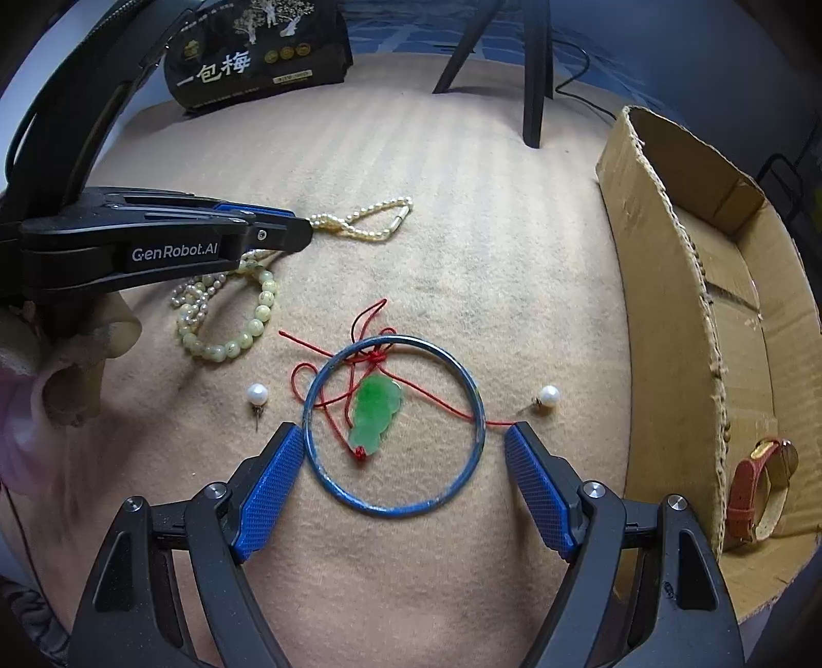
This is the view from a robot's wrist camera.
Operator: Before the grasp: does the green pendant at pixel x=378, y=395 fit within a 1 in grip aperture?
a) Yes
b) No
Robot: a)
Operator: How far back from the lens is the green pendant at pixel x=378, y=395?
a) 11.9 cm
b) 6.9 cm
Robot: a)
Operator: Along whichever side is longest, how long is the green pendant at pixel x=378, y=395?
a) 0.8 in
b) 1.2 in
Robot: b)
